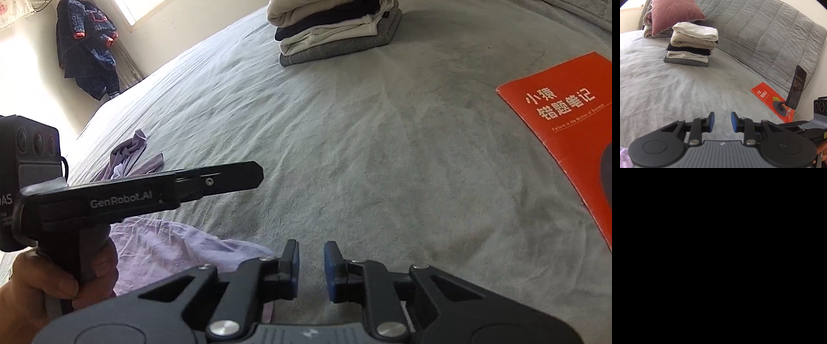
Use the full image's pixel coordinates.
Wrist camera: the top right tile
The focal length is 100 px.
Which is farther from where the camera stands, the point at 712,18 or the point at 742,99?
the point at 712,18

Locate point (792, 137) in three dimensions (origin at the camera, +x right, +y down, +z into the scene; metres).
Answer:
(0.054, 0.036, 0.054)

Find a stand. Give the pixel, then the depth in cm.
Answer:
(779,108), 34.5 cm

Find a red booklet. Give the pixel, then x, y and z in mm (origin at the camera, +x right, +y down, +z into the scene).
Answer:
(769,98), at (194, 31, 376)

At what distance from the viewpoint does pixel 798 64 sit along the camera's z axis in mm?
409

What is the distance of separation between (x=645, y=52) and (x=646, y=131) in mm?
403

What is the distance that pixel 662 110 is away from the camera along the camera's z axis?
17.0cm

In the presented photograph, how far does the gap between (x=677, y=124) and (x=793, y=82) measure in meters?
0.36

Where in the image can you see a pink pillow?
[671, 14]

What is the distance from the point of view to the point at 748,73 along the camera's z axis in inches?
19.90

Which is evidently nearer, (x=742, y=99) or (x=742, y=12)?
(x=742, y=99)

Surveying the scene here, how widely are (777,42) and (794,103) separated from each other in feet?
1.25

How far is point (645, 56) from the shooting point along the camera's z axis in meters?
0.30

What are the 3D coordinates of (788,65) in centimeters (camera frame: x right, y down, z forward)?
(37.5, -14.5, 44.6)

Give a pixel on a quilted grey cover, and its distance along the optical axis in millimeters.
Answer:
(762, 32), 495 millimeters

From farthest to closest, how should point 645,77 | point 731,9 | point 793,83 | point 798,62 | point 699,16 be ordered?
point 731,9
point 699,16
point 798,62
point 793,83
point 645,77

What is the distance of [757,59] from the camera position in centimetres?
54.9

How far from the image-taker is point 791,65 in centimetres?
43.7

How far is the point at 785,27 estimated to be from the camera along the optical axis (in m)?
0.43

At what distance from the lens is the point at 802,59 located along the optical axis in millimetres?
398

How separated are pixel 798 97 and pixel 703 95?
0.35 meters
